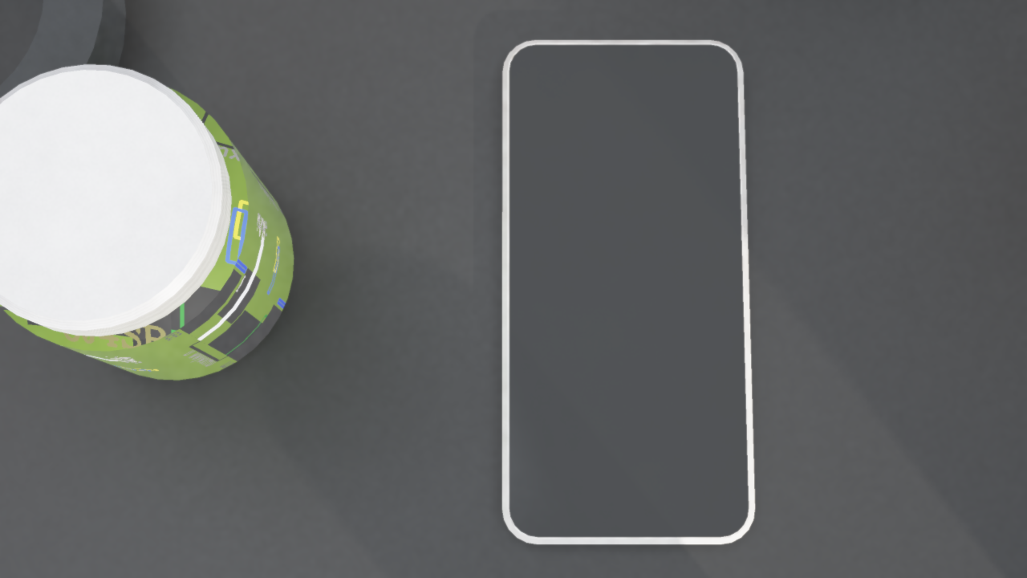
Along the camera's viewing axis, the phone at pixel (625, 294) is 42.1 cm out.
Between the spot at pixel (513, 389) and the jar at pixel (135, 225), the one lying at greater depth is the spot at pixel (513, 389).
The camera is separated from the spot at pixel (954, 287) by 42.9 cm.
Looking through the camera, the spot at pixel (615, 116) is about 42.9 cm away.
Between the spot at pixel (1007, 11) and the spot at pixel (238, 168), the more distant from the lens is the spot at pixel (1007, 11).
